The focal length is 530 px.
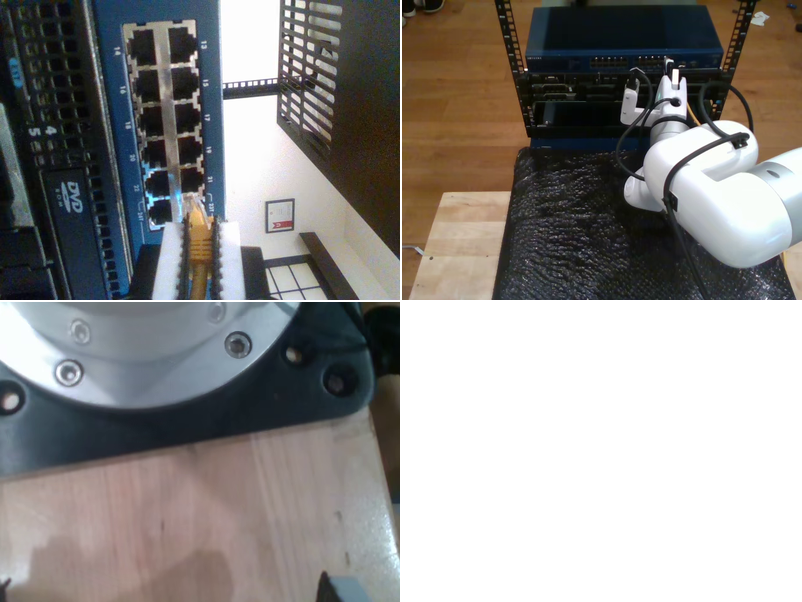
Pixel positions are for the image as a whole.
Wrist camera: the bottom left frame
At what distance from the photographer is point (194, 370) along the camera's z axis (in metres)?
0.15

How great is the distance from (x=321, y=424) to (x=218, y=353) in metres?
0.06

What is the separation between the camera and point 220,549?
0.600 ft

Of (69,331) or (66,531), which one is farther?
(66,531)

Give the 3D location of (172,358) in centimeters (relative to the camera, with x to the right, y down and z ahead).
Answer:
(-0.7, -2.4, 13.6)

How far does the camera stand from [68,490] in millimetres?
179

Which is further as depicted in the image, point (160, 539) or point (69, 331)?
point (160, 539)

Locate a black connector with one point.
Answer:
(399, 337)

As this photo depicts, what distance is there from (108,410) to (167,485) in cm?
3.6

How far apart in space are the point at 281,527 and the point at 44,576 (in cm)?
8.1

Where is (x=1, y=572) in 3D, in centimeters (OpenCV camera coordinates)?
(-6.5, 4.0, 17.5)

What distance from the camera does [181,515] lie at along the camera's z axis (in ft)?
0.60

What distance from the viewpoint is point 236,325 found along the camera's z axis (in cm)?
13.8

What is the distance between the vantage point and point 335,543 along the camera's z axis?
0.19m

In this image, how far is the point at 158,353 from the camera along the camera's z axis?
0.13 meters

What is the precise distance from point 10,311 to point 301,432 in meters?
0.11

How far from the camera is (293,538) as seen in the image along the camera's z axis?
18.5 cm
